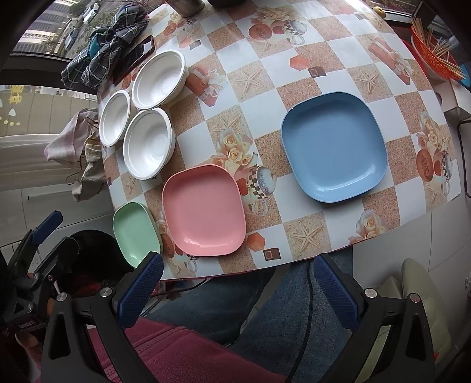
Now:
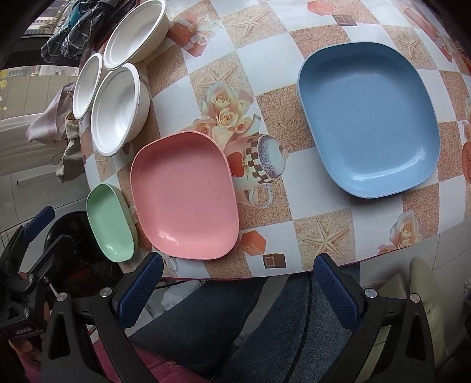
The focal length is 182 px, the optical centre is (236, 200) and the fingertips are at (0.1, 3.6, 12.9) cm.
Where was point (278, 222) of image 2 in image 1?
[272, 225]
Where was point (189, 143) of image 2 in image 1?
[209, 172]
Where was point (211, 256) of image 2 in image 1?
[225, 252]
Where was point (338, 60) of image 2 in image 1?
[309, 109]
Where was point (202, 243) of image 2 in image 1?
[218, 244]
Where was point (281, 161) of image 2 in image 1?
[272, 183]
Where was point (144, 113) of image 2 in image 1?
[172, 149]
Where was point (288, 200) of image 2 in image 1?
[278, 209]
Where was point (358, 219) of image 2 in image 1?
[329, 218]
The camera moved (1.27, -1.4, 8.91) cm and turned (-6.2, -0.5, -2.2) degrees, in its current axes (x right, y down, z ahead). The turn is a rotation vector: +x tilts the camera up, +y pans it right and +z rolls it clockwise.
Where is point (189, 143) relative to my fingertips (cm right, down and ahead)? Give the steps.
Same point in image 1: (209, 172)
Lens distortion: too large to triangulate
Depth ≈ 19.7 cm
Right of the camera ≈ -5.5 cm
Down from the camera ≈ -6.6 cm
From the fingertips = (right, down, depth) − fingertips = (-5.5, -6.6, 19.7) − (0.1, 3.6, 12.9) = (-5.6, -10.2, 6.8) cm
Between the fingers? no
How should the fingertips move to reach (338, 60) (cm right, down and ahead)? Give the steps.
Same point in image 1: (309, 109)
Lens distortion: too large to triangulate
Depth ≈ 11.5 cm
Right of the camera ≈ 9.8 cm
Down from the camera ≈ -13.5 cm
From the fingertips = (right, down, depth) − fingertips = (9.8, -13.5, 11.5) − (0.1, 3.6, 12.9) = (9.7, -17.1, -1.4) cm
Between the fingers? no
